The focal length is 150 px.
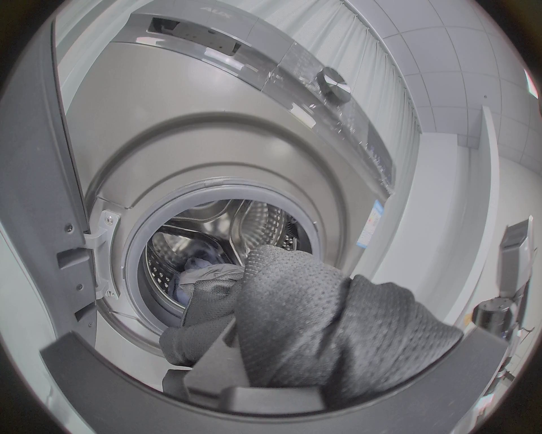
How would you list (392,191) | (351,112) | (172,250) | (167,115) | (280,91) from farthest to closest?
1. (172,250)
2. (392,191)
3. (351,112)
4. (280,91)
5. (167,115)

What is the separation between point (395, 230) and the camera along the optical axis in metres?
1.904

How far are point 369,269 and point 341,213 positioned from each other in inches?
88.45

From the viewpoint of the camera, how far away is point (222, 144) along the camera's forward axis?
149 mm

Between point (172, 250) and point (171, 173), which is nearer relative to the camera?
point (171, 173)

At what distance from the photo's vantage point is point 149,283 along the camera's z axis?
20.0cm

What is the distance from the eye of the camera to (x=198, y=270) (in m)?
0.342

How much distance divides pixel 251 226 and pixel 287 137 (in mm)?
378

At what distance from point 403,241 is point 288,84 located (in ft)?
8.803

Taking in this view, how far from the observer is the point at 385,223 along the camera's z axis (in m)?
1.578

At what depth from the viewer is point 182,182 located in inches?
5.58

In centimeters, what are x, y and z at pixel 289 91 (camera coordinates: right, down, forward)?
(2.3, -15.1, 14.4)

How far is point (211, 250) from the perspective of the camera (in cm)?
47.7

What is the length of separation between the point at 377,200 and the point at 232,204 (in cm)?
40.0

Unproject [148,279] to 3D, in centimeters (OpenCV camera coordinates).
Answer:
(-21.6, 11.2, 19.8)

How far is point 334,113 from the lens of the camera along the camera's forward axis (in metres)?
0.170

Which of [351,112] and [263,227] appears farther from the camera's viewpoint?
[263,227]

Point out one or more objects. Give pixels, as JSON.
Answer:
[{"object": "garment", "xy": [317, 322]}]
